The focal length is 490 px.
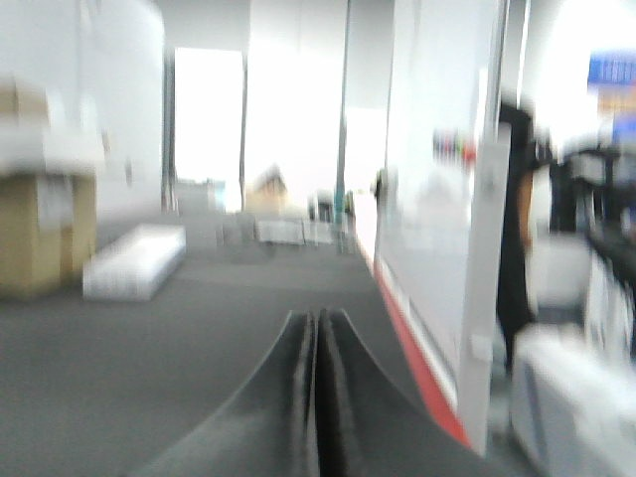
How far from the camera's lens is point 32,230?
965mm

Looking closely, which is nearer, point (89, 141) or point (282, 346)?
point (282, 346)

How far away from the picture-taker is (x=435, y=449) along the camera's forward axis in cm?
6.7

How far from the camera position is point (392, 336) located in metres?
0.79

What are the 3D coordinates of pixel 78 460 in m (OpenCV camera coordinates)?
(-0.213, 0.212, 0.441)

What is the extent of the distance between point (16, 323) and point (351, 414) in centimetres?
83.4

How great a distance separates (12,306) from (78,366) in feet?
0.94

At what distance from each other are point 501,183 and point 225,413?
567 millimetres

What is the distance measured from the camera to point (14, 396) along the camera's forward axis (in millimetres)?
541

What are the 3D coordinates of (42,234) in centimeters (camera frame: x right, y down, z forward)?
(-56.2, 2.3, 101.1)

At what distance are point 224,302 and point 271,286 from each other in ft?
0.48

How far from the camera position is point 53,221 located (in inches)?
39.86

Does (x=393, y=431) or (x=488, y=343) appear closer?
(x=393, y=431)

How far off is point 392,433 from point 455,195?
658 mm

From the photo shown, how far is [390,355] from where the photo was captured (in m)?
0.72

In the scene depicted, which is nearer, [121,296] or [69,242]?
[121,296]

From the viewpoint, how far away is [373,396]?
0.08 m

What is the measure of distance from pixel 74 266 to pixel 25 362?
510mm

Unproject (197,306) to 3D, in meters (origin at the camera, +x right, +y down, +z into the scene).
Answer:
(-0.216, 0.151, 0.884)

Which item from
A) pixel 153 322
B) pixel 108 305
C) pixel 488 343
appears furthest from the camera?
pixel 108 305

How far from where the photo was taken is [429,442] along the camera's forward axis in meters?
0.07

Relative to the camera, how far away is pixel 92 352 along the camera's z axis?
66.9 centimetres

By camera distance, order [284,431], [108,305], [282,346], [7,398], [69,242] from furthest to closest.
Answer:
[69,242] → [108,305] → [7,398] → [282,346] → [284,431]
